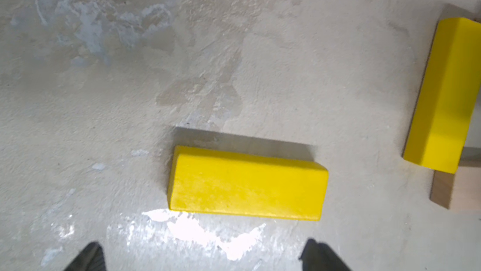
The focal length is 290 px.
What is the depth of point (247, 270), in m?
0.19
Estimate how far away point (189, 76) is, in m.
0.17
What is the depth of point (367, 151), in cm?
19.6
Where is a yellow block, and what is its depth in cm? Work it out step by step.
Location: (231, 183)
Opposite edges: (171, 177), (324, 196)
Size in pixels = sqrt((324 - 171)^2 + (196 - 177)^2) = 154 px
Physical size ≈ 9.0 cm
Distance from the camera = focal length * physical size / size in pixels = 290 * 9.0 / 154 = 16.9 cm
